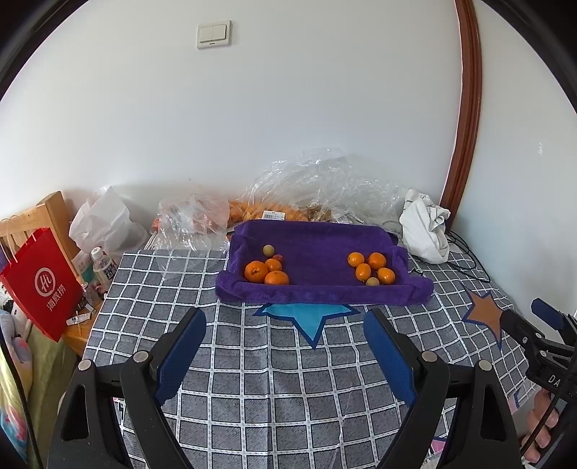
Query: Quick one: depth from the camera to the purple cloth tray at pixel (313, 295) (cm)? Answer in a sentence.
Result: The purple cloth tray at pixel (313, 295) has a depth from the camera of 36.0 cm.
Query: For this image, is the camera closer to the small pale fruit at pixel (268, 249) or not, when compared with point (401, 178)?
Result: yes
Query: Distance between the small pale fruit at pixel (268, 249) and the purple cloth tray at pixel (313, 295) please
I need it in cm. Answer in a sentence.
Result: As the crow flies, the small pale fruit at pixel (268, 249) to the purple cloth tray at pixel (313, 295) is 14.5 cm.
